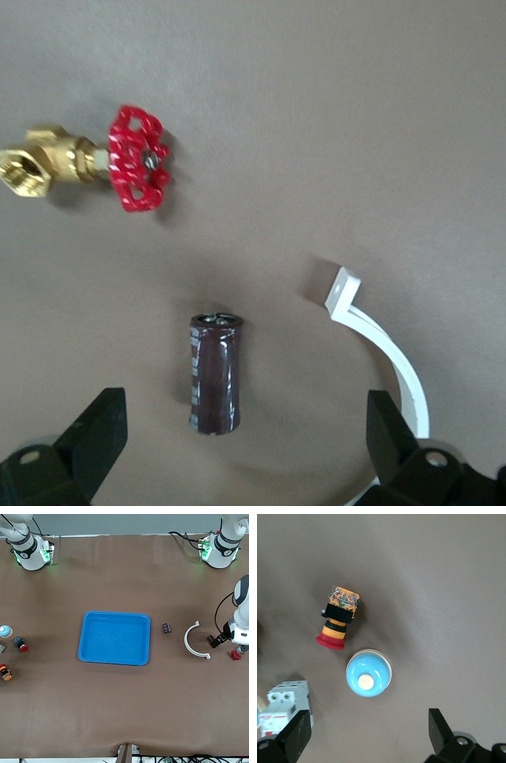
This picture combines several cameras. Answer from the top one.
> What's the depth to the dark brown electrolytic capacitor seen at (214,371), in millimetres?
~219 mm
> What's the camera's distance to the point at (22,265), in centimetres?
~23.7 cm
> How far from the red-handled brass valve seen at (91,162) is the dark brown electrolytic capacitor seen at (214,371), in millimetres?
~123 mm
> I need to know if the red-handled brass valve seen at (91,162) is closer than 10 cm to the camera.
no
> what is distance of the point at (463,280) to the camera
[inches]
~9.3 in
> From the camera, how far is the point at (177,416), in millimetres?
~251 mm
